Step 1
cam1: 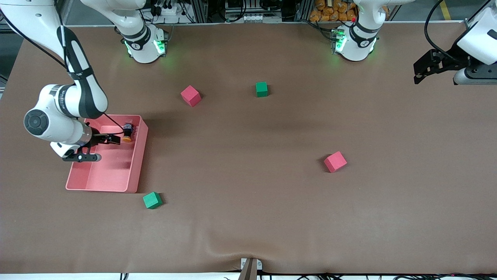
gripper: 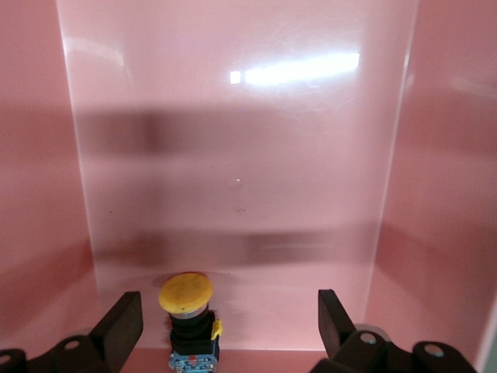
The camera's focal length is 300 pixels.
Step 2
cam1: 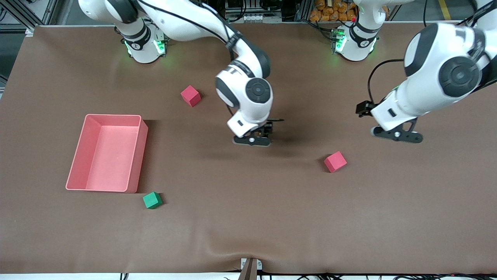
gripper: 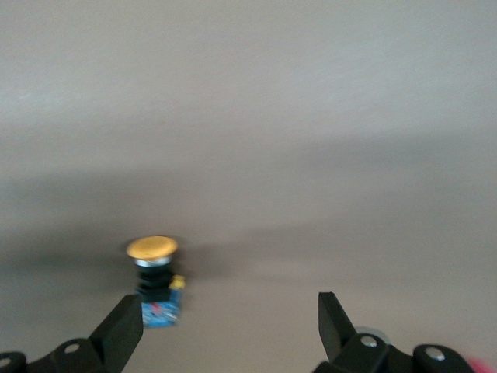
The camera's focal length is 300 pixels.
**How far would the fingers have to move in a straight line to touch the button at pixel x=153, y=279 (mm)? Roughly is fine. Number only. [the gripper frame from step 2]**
140

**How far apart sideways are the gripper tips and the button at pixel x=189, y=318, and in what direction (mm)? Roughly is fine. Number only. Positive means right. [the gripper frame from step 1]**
-32

